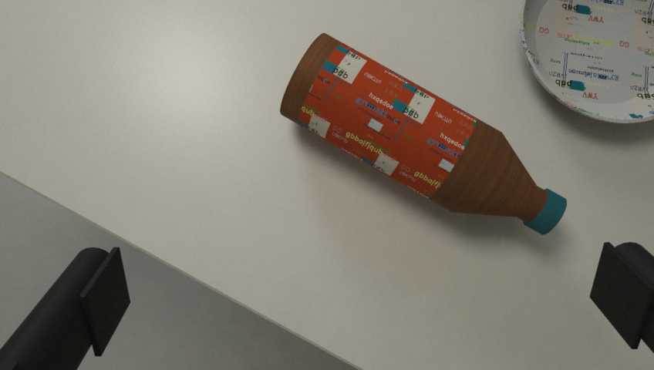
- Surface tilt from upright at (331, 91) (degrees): 71 degrees
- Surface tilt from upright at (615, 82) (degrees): 90 degrees
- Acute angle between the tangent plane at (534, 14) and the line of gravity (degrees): 54 degrees
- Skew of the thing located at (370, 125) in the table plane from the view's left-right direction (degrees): 30 degrees
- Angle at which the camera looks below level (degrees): 80 degrees
